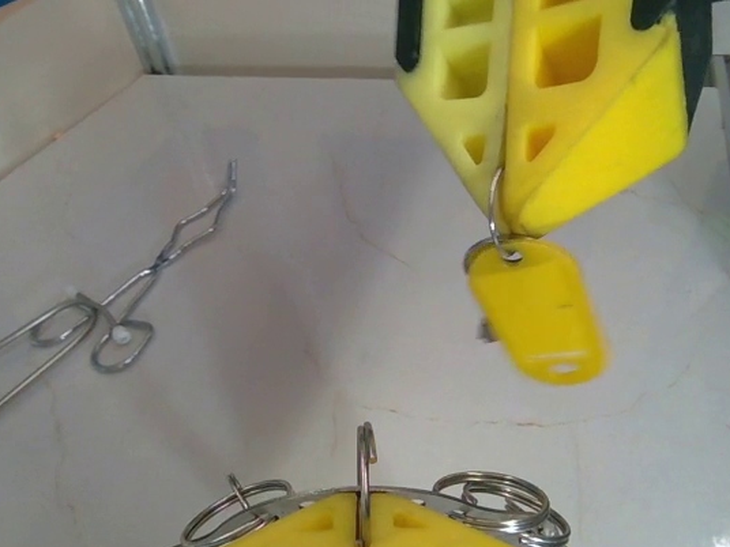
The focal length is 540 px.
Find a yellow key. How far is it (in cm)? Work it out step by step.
Pixel: (533, 298)
Edges: (511, 240), (562, 384)
Span in the image = √((562 − 511)² + (384 − 240)²) = 153 px
True span ≈ 2.9 cm
Distance from the camera = focal length × true span ÷ span in the image = 540 × 2.9 ÷ 153 = 10.2 cm
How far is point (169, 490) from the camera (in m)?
0.295
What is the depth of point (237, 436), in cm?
31.4
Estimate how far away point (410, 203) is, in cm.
45.0
